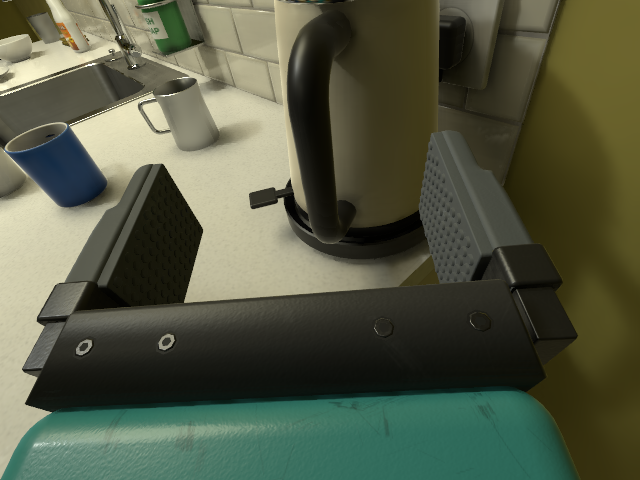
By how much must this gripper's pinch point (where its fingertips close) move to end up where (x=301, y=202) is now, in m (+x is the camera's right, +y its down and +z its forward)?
(-0.012, -0.018, 0.208)

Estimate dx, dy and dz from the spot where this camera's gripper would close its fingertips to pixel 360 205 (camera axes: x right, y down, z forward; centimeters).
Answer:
(4.4, -1.0, 16.6)

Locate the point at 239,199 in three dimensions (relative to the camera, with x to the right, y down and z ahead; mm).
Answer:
(-107, -54, 437)

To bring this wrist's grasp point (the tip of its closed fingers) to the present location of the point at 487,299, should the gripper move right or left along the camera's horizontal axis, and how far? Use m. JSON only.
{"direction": "right", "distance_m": 0.040}

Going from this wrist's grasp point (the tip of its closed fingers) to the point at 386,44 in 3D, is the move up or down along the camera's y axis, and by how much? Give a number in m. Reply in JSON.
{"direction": "up", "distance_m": 0.107}

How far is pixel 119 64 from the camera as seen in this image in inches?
39.83

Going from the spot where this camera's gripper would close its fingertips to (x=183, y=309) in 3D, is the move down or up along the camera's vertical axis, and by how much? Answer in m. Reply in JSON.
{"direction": "down", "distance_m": 0.036}

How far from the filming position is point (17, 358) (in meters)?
0.31

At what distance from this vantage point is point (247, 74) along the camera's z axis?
0.66 metres

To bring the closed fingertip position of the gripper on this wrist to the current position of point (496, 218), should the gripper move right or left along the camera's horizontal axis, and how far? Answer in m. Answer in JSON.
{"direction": "right", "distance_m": 0.052}

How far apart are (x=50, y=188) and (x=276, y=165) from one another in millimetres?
312

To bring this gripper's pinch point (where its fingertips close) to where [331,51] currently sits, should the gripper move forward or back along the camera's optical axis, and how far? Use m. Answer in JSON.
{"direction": "forward", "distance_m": 0.050}

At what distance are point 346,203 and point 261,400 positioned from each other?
0.24 m

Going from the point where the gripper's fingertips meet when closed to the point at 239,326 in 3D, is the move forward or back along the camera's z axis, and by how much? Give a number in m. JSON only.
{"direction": "back", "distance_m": 0.063}

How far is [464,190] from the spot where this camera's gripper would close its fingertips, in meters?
0.06

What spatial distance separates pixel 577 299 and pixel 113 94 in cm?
138.2

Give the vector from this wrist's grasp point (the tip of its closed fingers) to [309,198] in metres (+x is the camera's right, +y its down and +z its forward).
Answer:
(0.000, -0.008, 0.094)

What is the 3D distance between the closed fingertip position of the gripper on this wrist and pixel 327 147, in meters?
0.08

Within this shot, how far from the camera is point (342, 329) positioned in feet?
0.21

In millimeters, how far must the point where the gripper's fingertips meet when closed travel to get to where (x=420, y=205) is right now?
49
